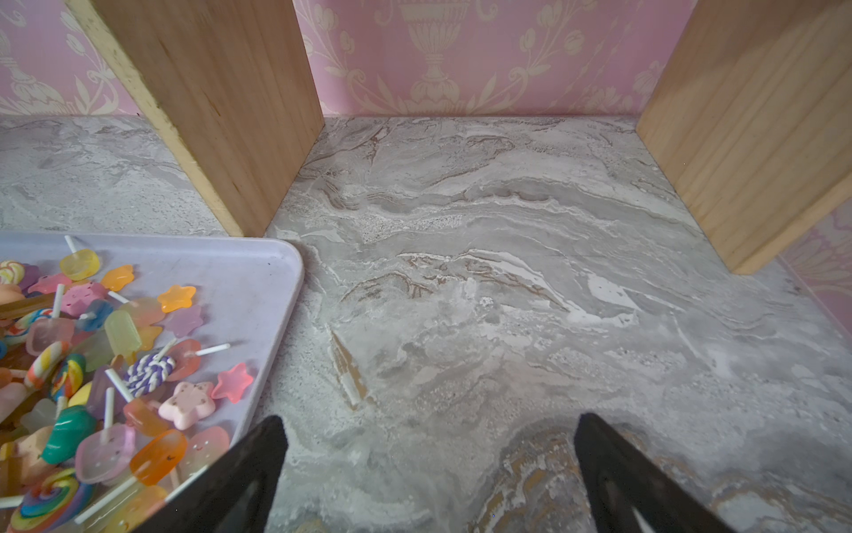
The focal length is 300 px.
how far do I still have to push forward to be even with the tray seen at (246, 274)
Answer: Looking down the gripper's axis, the fingertips are behind the tray seen at (246, 274) by 13.6 cm.
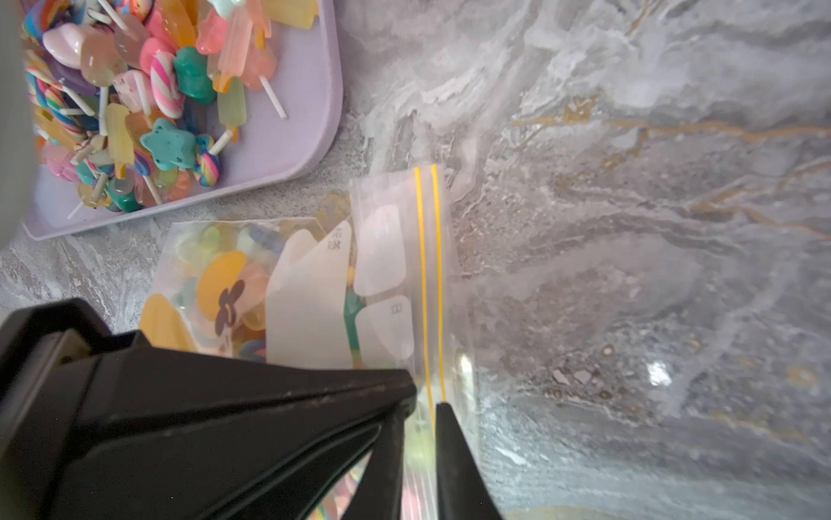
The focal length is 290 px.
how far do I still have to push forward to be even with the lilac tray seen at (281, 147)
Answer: Looking down the gripper's axis, the fingertips are behind the lilac tray seen at (281, 147) by 8.9 cm.
